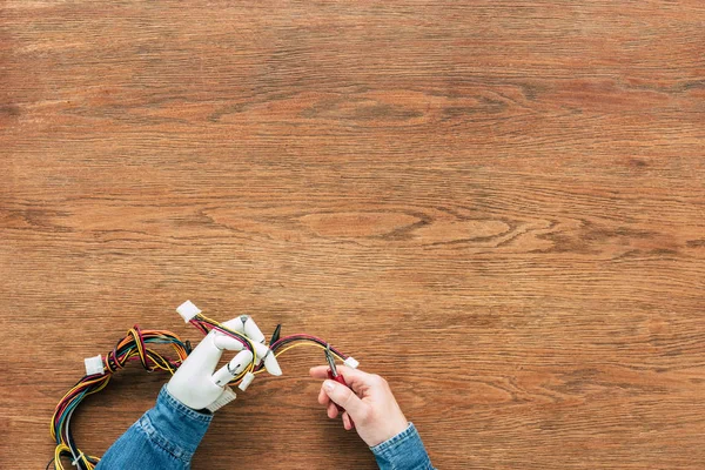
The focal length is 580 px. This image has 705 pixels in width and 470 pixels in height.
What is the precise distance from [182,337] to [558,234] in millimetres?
654

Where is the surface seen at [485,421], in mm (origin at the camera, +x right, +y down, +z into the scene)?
(224, 312, 980)

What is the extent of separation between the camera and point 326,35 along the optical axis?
3.26 ft

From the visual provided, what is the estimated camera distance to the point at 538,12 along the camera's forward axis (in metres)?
1.00

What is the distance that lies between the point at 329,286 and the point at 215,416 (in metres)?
0.29

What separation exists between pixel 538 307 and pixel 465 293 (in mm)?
126

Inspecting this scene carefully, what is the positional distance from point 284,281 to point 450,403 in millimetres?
345

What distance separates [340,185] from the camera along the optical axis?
3.24ft

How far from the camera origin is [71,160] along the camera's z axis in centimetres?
99

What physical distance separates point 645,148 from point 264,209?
2.16ft

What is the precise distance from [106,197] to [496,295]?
676mm

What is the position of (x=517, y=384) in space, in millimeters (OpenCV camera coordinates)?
(278, 252, 984)

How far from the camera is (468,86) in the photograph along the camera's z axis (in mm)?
999

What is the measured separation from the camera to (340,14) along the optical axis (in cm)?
100

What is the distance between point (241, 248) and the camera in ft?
3.21

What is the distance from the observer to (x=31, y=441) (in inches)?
38.1

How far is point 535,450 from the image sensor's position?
0.98m

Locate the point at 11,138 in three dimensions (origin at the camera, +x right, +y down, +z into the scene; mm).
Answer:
(-577, -164, 988)
